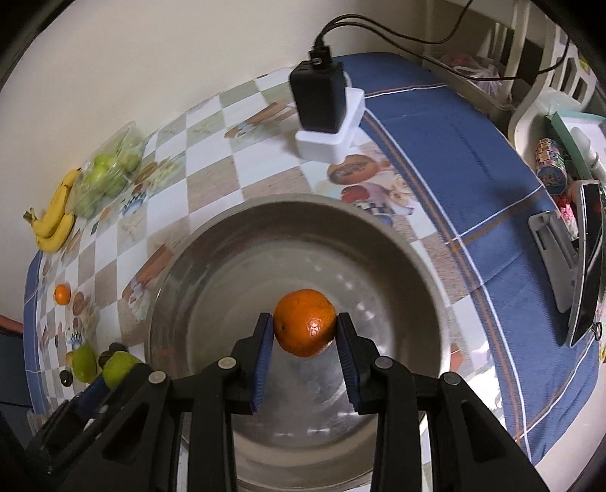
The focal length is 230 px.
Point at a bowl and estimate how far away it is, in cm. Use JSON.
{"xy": [227, 242], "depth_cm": 19.3}
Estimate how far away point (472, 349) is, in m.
0.141
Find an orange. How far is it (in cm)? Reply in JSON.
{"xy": [305, 322], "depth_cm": 10.9}
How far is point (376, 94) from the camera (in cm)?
25.3
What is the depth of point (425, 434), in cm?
12.5
